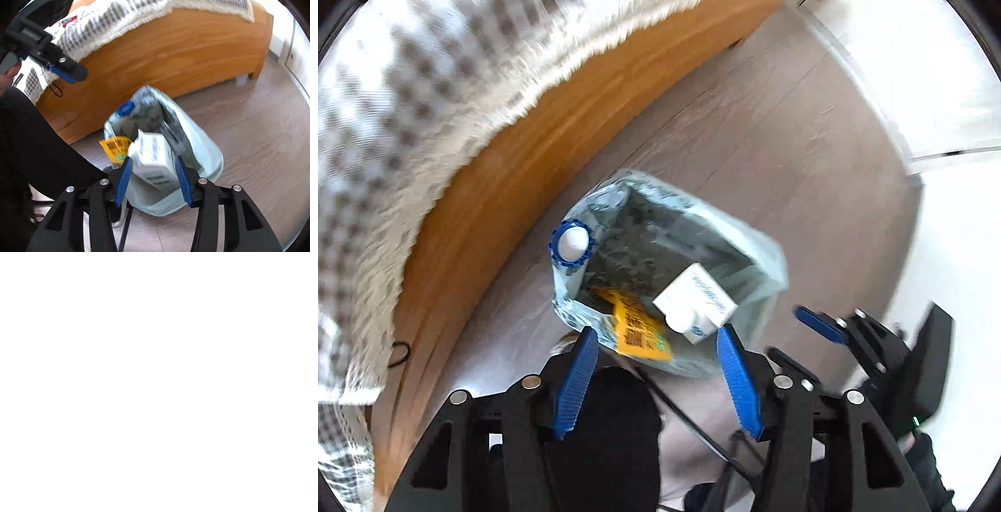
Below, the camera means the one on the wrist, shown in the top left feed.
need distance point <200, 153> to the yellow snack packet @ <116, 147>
16.9 centimeters
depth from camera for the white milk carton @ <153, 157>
20.2 centimeters
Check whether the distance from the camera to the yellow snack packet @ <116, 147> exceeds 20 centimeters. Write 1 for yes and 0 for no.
1
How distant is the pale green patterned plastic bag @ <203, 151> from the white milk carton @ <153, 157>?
9.6 centimeters
